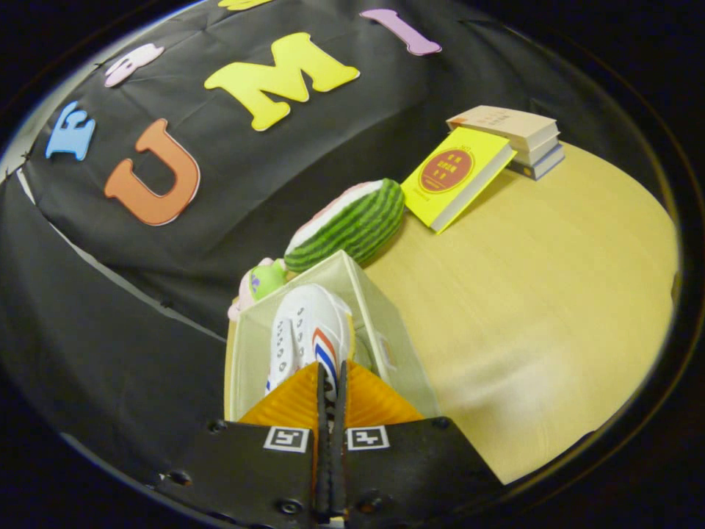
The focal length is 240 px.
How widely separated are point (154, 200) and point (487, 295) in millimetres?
871

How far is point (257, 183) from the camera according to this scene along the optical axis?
0.582m

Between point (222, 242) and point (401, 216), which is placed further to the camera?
point (222, 242)

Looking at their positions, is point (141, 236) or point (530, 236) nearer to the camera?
point (530, 236)

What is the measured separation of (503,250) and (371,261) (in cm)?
25.3

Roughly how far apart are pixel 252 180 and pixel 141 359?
0.813 m

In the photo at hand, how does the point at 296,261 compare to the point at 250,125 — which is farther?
the point at 250,125

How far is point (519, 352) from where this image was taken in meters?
0.212

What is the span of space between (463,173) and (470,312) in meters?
0.285

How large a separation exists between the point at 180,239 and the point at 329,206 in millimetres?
551

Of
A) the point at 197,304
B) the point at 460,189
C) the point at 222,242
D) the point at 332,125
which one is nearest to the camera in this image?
the point at 460,189

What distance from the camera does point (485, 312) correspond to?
0.277 m

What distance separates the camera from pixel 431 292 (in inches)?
13.67

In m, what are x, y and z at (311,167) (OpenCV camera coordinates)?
(-0.108, -0.305, 0.593)

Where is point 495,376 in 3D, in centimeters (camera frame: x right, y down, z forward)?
(17.3, 14.8, 20.9)

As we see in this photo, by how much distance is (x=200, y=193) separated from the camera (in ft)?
1.806

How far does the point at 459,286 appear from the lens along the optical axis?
0.329 metres

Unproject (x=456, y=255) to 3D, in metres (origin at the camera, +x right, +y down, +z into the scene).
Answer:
(0.176, -0.018, 0.373)

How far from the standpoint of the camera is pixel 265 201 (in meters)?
0.620

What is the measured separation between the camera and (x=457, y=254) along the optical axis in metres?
0.373

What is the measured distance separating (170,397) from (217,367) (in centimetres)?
28.8

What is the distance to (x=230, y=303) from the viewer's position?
81.6 centimetres

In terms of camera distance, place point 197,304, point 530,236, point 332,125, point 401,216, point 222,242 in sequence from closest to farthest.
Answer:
point 530,236 → point 401,216 → point 332,125 → point 222,242 → point 197,304
